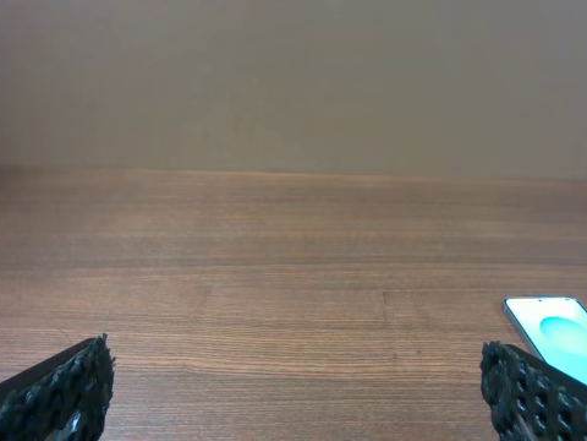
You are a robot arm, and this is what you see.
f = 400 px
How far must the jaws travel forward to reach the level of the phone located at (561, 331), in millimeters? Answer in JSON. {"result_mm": 188}
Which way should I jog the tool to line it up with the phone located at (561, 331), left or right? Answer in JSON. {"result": "right"}
